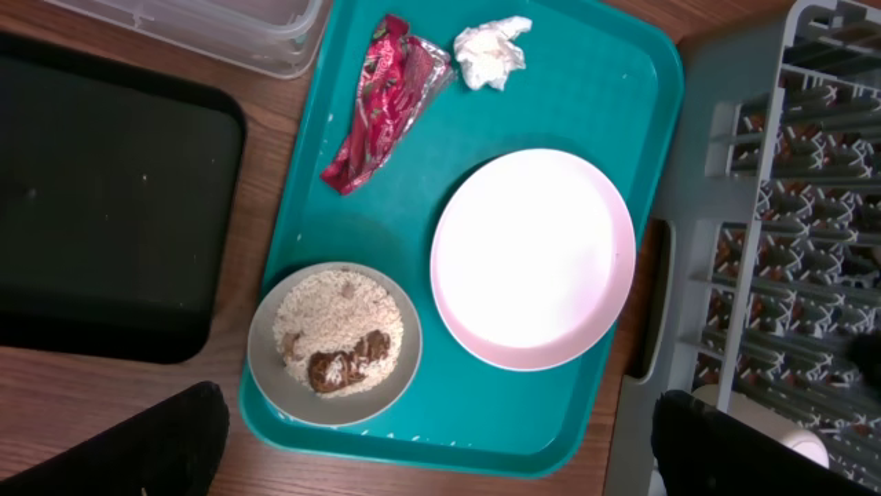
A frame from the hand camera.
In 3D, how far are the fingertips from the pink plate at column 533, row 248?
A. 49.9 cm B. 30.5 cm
B
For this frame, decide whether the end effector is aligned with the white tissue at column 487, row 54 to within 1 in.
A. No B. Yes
A
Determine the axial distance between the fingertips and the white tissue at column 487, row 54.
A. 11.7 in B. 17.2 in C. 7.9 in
A
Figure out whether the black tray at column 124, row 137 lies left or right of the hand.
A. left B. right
A
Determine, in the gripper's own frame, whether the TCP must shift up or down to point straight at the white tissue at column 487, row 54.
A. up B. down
A
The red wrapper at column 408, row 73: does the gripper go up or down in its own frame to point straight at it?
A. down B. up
B
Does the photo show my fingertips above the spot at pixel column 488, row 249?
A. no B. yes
A
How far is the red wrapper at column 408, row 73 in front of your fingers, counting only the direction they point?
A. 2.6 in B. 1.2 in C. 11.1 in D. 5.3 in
C
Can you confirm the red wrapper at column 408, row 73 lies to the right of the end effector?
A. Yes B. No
B
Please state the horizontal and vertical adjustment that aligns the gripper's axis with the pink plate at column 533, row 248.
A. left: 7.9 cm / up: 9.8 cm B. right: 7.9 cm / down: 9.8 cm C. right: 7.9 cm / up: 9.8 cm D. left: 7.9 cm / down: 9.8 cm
B
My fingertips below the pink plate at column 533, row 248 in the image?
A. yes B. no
A
